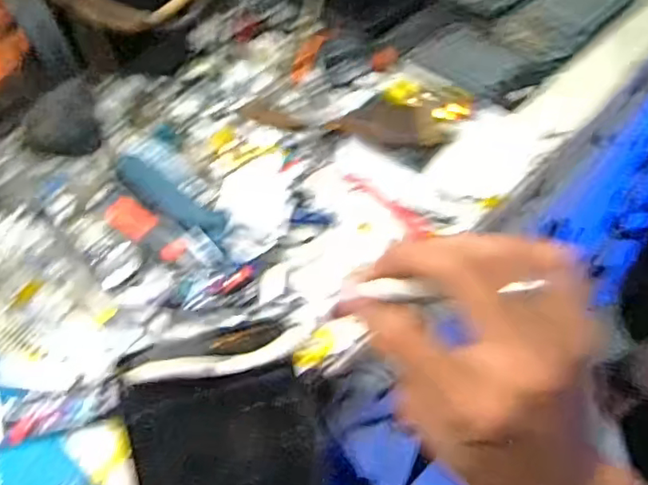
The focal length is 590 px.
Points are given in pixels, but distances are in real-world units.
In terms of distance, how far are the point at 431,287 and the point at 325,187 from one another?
0.808 feet

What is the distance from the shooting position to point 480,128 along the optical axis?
1.658ft

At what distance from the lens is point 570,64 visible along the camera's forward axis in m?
0.557

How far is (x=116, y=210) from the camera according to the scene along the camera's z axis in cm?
44.9

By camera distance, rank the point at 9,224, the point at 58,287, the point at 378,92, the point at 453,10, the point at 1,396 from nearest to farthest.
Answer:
the point at 1,396
the point at 58,287
the point at 9,224
the point at 378,92
the point at 453,10

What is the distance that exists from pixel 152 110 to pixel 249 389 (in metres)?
0.363

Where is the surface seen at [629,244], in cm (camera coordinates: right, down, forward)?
(48.5, 0.4, 94.1)

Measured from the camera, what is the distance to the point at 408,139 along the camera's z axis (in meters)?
0.491

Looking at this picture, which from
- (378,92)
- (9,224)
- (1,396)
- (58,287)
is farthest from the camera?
(378,92)

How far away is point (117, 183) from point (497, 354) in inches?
14.10

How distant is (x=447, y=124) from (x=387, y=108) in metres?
0.052

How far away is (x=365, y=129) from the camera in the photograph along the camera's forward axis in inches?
19.35

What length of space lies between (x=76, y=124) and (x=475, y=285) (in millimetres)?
420

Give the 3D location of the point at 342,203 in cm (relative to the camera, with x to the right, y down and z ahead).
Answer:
(1.4, -3.0, 45.1)

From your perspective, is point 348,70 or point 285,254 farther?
point 348,70

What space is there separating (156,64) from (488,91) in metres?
0.313

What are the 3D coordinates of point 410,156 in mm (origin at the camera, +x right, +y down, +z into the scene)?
(70, -70, 484)

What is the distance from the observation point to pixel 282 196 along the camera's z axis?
427mm

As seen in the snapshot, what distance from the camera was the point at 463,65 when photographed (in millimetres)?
546

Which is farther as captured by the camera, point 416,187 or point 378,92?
point 378,92

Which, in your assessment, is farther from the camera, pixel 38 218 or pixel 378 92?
pixel 378 92

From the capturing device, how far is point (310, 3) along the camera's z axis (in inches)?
20.59

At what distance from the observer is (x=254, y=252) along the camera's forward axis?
1.260 feet
